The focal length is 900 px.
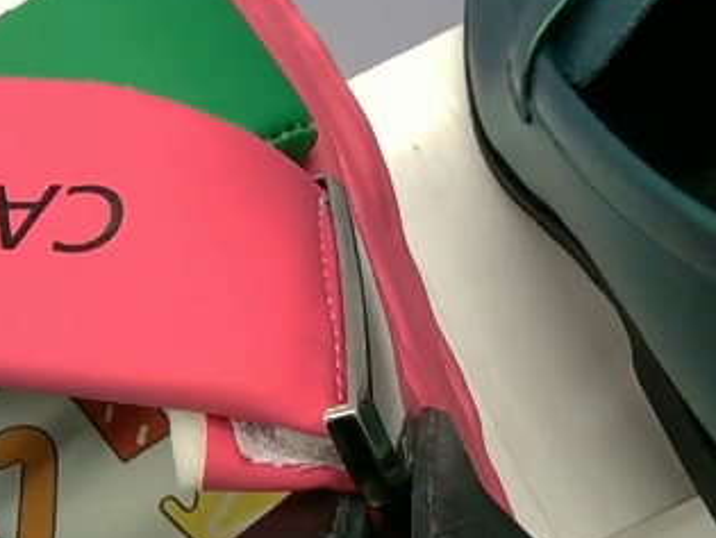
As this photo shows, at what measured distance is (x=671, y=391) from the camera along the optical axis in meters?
0.21

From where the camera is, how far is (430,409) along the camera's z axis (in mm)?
144

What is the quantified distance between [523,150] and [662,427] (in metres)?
0.08

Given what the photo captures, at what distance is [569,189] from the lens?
0.680 ft

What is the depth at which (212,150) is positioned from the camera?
0.391 ft

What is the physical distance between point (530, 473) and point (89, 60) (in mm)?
149

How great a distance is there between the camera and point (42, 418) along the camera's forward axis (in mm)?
146

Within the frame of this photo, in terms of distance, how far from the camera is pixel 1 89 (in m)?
0.12

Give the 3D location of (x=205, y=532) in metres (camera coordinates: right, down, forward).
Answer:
(-0.024, 0.041, 0.140)

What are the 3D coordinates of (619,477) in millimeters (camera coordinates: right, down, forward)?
(65, 52, 218)

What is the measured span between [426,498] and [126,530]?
2.40 inches

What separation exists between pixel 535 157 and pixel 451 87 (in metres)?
0.10

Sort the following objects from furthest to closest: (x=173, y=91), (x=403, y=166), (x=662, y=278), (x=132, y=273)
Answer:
(x=403, y=166)
(x=662, y=278)
(x=173, y=91)
(x=132, y=273)

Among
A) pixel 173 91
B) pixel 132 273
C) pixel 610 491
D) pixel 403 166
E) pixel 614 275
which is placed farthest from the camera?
pixel 403 166

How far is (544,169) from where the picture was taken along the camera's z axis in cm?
22.3

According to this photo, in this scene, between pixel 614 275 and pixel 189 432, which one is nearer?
pixel 189 432

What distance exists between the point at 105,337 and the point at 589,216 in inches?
4.89

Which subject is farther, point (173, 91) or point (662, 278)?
point (662, 278)

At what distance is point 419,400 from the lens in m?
0.14

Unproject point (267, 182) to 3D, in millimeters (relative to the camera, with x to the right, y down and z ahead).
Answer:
(-12, -11, 121)

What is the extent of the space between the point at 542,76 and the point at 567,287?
0.222ft

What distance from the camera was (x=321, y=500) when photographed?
0.10 metres

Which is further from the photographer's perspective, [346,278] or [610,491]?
[610,491]
